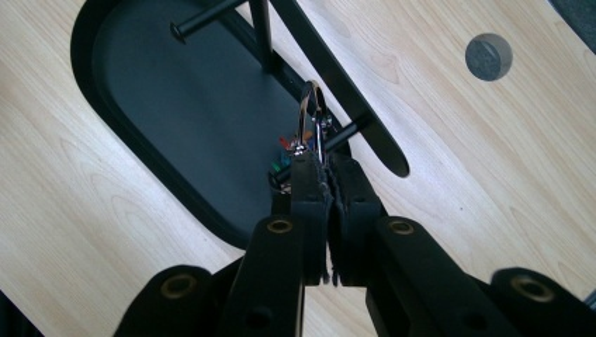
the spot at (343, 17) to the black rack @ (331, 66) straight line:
228 millimeters.
